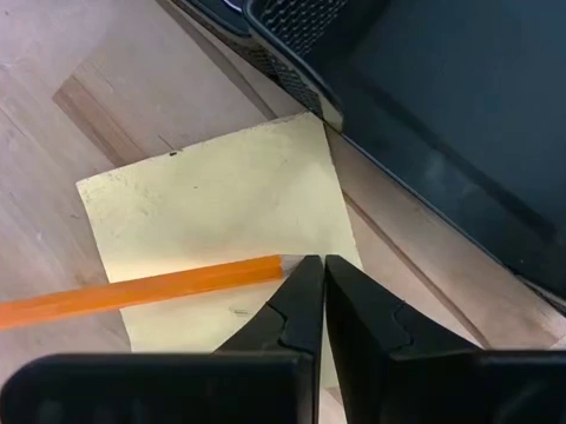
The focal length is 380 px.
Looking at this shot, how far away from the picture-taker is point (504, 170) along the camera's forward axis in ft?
0.332

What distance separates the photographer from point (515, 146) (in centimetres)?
10.0

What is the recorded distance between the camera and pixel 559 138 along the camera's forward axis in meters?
0.098

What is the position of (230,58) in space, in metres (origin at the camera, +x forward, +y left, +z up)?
(0.109, 0.015, 0.044)

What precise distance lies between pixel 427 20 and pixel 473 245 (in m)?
0.062

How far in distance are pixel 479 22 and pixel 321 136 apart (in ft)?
0.165

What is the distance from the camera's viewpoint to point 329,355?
0.111 metres

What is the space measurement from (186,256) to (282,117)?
0.163 ft

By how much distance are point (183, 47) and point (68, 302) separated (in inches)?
3.38

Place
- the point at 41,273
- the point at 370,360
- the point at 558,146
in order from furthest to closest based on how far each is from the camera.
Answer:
the point at 41,273, the point at 558,146, the point at 370,360

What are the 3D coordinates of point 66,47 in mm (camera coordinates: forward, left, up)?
(116, 65, 49)

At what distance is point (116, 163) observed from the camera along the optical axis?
11.8 cm

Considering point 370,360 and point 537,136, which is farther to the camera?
point 537,136

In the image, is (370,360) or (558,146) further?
(558,146)

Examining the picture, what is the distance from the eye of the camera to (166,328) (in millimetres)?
119

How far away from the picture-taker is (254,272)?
0.113 meters

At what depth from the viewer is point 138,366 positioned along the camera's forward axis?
35 mm
